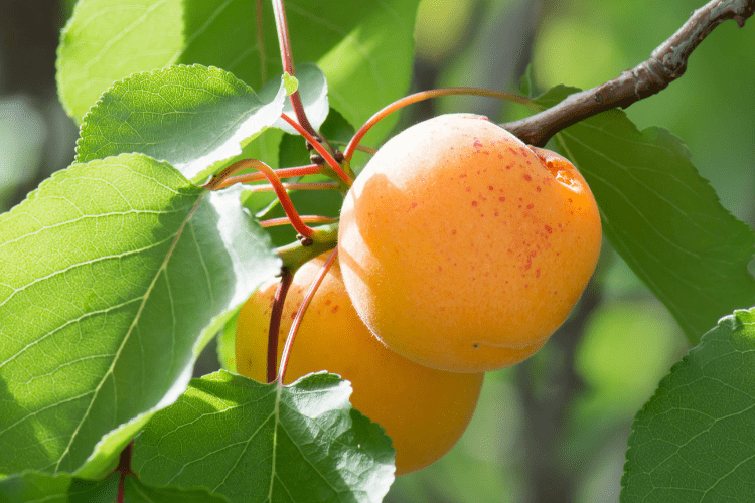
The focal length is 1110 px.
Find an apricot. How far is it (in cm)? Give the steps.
Location: (467, 244)
Edge pixels: (338, 248), (600, 238)
Apparent span = sqrt((600 - 338)^2 + (248 - 238)^2) = 262 px
Real span ≈ 4.5 cm
Distance from the camera = focal length * real span / apparent span = 1110 * 4.5 / 262 = 19.1 cm
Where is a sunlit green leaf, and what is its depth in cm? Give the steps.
Location: (179, 118)
Edge pixels: (81, 130), (282, 108)
Apparent span = sqrt((282 - 81)^2 + (130 - 108)^2) = 202 px
Real span ≈ 3.9 cm
Distance from the camera = focal length * real span / apparent span = 1110 * 3.9 / 202 = 21.4 cm
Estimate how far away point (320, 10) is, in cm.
28.3
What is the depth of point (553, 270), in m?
0.189
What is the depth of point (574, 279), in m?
0.193
